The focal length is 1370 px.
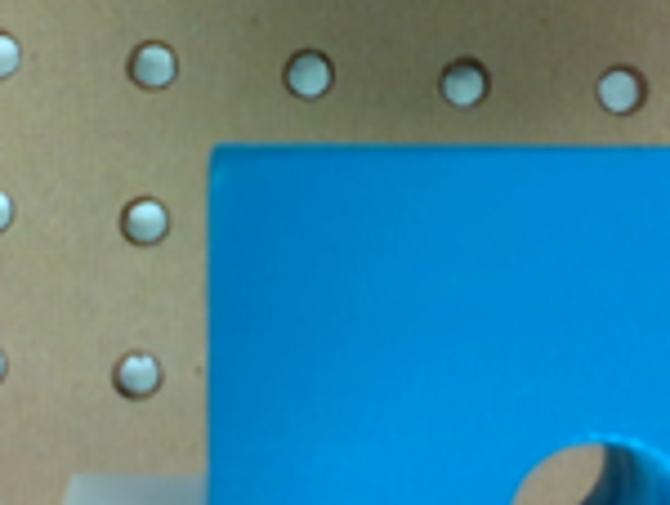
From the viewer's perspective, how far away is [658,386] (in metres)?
0.11

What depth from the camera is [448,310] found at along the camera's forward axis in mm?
105

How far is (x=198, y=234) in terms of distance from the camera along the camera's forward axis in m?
0.22

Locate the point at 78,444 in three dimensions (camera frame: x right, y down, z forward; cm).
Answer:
(-4.2, 3.1, 22.3)

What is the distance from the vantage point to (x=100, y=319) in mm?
221

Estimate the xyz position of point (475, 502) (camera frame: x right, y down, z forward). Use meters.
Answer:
(0.010, 0.019, 0.106)

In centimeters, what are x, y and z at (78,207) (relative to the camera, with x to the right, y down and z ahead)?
(-4.1, -0.7, 21.8)

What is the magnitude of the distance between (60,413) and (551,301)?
134mm

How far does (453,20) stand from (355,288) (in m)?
0.12

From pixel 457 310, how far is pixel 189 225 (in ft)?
0.40

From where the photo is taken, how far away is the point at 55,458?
0.22 metres

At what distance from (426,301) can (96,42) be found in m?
0.13

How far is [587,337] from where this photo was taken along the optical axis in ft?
0.35

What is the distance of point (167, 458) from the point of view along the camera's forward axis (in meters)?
0.23

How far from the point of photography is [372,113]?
22.1 cm

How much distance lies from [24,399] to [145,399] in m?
0.02

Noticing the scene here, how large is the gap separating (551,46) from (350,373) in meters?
0.13

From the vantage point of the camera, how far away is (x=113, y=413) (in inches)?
8.77
